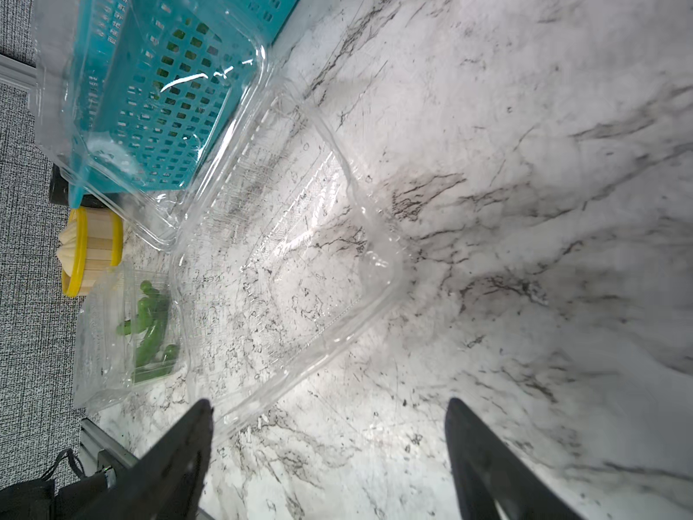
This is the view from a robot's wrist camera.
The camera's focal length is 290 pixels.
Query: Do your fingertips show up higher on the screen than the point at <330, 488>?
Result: Yes.
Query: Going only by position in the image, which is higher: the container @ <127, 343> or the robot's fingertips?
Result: The container @ <127, 343>.
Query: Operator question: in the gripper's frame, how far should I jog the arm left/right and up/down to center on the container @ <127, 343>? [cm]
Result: 22.3 centimeters to the left, 14.0 centimeters down.
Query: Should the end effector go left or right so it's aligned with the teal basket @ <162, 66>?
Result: Left.
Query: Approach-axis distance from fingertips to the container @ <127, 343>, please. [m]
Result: Around 0.181 meters.
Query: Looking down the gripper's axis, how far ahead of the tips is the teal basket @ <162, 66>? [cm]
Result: Around 19.6 centimeters.
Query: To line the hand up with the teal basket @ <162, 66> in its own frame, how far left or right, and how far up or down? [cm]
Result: 13.0 centimeters to the left, 10.7 centimeters up.
